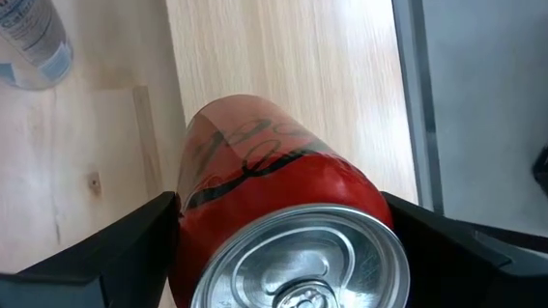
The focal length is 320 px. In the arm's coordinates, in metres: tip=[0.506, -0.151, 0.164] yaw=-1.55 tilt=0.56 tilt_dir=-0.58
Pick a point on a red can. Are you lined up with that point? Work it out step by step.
Red can: at (260, 168)
Where the gripper would land: (283, 207)
Error right in the image ≈ -0.018 m
Error up in the image ≈ 0.012 m
Image right, in the arm's axes = (cos(yaw), sin(yaw)) = (cos(-1.55), sin(-1.55)) = (0.021, -1.000)
Image up, in the arm's axes = (-sin(yaw), cos(yaw)) = (1.000, 0.021)
Move = error right * image right + error up * image up = -0.018 * (0.021, -1.000) + 0.012 * (1.000, 0.021) = (0.012, 0.018) m
Goal = tip + move = (0.506, -0.151) + (0.012, 0.018) = (0.518, -0.133) m
Length of the move = sqrt(0.012^2 + 0.018^2) = 0.022 m
Lined up (within 0.02 m)? 0.022 >= 0.02, so no
